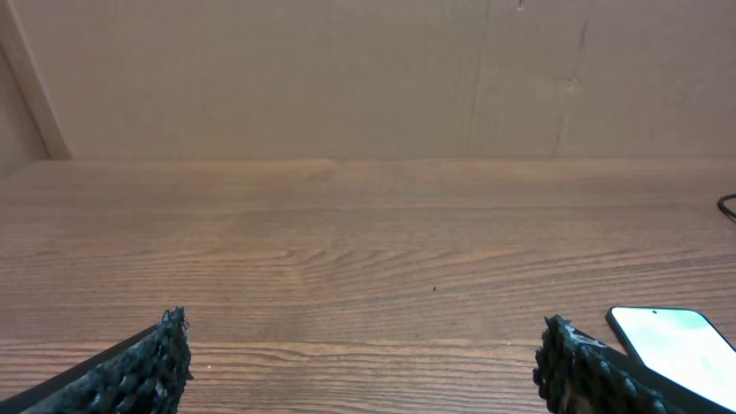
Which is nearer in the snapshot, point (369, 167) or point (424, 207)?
point (424, 207)

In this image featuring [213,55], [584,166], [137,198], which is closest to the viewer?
[137,198]

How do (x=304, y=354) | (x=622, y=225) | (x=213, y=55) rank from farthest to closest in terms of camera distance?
(x=213, y=55) → (x=622, y=225) → (x=304, y=354)

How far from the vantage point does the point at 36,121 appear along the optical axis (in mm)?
600

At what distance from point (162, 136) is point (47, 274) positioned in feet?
0.97

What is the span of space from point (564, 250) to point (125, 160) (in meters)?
0.67

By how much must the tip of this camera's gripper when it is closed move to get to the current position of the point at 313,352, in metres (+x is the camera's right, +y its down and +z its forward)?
(-0.042, 0.079, 0.196)

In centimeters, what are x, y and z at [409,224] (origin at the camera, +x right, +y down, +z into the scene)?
(4.9, 2.0, 44.8)

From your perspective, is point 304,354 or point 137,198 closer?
point 304,354

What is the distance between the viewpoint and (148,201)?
50.1 centimetres

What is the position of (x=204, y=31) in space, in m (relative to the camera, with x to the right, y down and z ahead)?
(-0.236, -0.252, 0.530)

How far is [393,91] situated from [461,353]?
40.6cm

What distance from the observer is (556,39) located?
53.5cm

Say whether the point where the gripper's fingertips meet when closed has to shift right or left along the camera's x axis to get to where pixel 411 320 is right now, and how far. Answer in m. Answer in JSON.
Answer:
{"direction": "right", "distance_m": 0.037}

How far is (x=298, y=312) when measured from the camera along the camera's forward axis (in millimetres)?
327

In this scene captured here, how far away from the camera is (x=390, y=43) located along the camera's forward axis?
1.765 ft

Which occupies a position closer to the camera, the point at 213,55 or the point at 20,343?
the point at 20,343

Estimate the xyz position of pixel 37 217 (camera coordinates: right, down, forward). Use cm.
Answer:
(-42.0, 1.3, 46.8)

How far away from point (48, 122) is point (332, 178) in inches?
18.74

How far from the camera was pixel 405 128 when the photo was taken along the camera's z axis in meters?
0.60

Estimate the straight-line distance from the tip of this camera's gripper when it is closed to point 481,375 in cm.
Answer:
21.5

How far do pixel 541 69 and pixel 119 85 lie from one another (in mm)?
641

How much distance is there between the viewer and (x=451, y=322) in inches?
12.42

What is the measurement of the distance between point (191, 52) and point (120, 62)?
0.367 ft

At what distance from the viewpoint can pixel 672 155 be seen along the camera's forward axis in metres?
0.62

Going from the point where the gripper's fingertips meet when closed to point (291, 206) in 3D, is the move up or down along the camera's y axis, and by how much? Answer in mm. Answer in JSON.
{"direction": "up", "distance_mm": 35}

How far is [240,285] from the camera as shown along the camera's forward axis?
35.7cm
